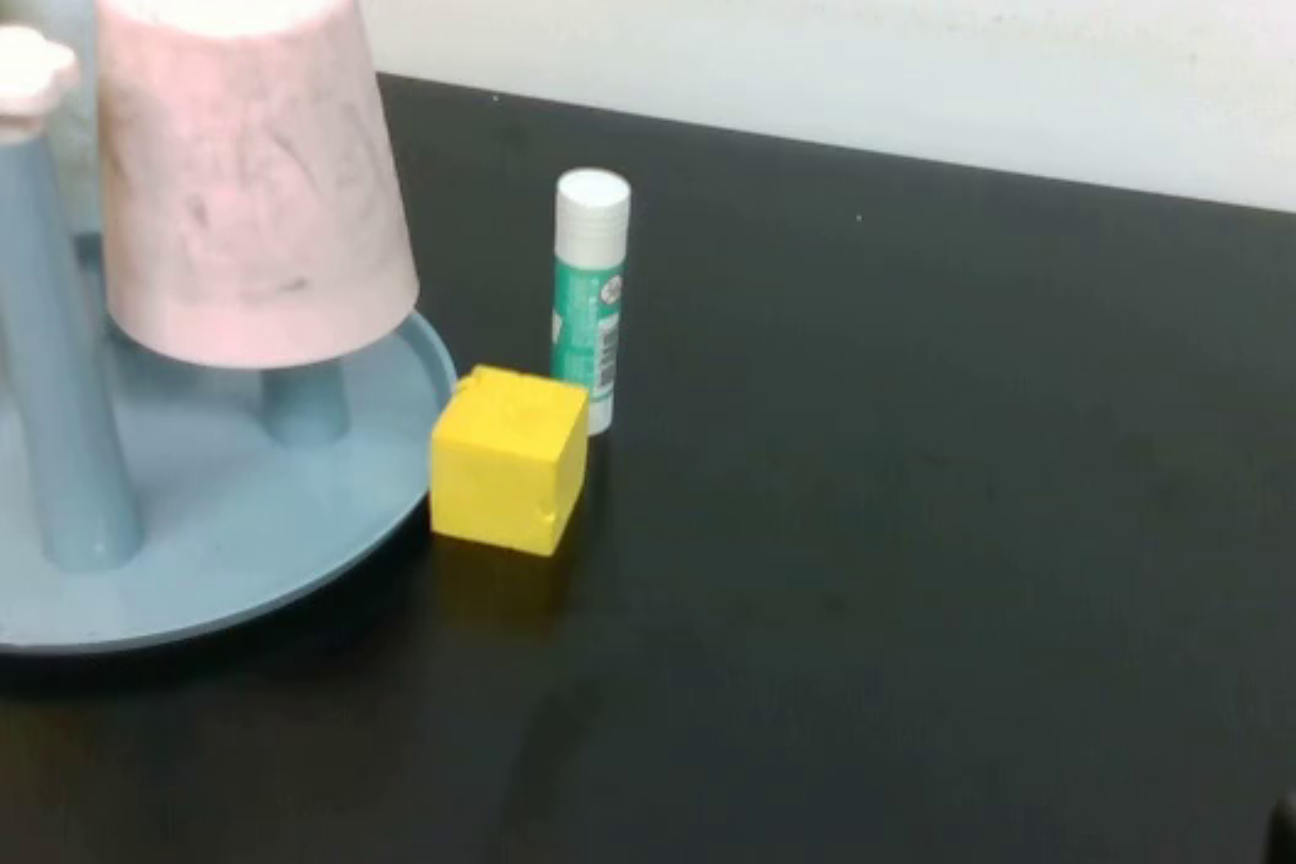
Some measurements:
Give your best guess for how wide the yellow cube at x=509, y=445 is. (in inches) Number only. 1.6
